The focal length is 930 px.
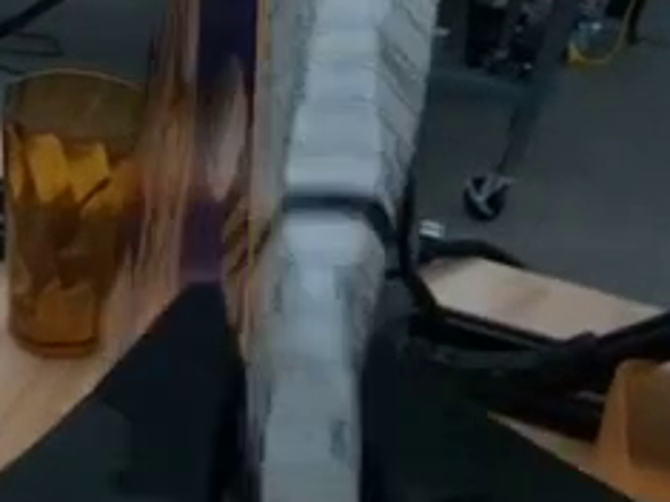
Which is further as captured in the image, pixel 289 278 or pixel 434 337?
pixel 434 337

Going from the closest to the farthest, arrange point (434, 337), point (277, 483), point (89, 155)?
point (277, 483) < point (89, 155) < point (434, 337)

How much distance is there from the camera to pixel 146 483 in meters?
0.062

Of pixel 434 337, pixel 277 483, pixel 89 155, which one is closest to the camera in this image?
pixel 277 483

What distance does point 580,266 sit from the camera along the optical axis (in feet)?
8.426

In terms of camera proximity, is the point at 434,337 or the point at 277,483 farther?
the point at 434,337

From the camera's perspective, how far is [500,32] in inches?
140.27

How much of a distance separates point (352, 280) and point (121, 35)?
10.677 feet

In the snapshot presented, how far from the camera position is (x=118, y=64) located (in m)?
2.957

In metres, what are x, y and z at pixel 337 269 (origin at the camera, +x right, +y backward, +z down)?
(0.000, -0.079, 0.001)

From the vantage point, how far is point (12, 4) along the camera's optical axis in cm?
320.7

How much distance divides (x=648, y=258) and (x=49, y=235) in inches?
93.89

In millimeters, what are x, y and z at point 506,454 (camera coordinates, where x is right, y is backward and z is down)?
(12, -70, 14)

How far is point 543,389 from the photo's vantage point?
59.9 cm

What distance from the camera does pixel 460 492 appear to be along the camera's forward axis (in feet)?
0.210

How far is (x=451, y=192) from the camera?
2792 millimetres

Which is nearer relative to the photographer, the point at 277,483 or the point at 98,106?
the point at 277,483

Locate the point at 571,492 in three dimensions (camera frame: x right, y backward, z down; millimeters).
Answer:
(15, -65, 16)

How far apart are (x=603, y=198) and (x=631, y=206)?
0.276 ft

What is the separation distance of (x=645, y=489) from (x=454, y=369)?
0.402ft

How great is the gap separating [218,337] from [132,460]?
25 mm

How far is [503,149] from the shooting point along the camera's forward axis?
3109 millimetres
